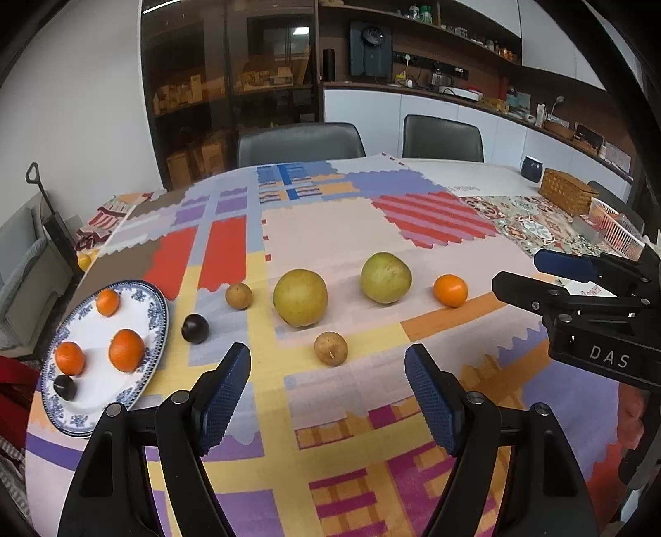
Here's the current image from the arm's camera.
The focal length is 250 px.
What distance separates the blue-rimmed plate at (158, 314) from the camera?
225 mm
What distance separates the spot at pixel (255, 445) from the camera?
149 mm
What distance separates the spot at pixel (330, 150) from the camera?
667 mm
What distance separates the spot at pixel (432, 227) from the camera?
363 mm
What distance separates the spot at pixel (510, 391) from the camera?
165 mm
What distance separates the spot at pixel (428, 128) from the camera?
786 mm
